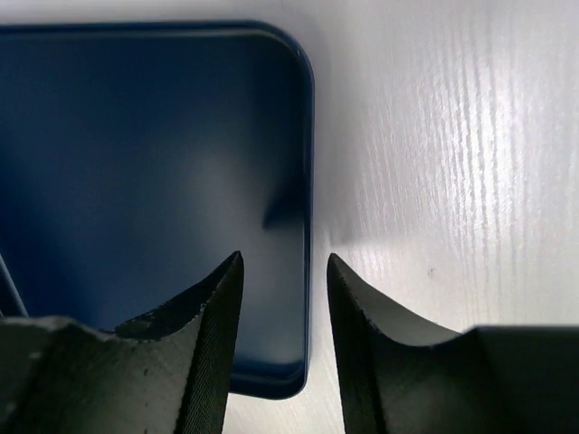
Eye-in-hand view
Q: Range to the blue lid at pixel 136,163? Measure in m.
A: The distance from the camera to the blue lid at pixel 136,163 is 0.164 meters.
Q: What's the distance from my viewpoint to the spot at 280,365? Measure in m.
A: The distance between the lens and the spot at 280,365 is 0.204 meters.
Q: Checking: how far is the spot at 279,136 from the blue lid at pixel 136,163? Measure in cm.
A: The actual distance between the spot at 279,136 and the blue lid at pixel 136,163 is close to 7.0 centimeters.
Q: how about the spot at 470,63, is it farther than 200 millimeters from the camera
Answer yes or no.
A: No.
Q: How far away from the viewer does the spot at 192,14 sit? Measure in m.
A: Seen from the camera, the spot at 192,14 lies at a depth of 0.130 meters.
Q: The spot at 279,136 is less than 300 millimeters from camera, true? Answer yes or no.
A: Yes.
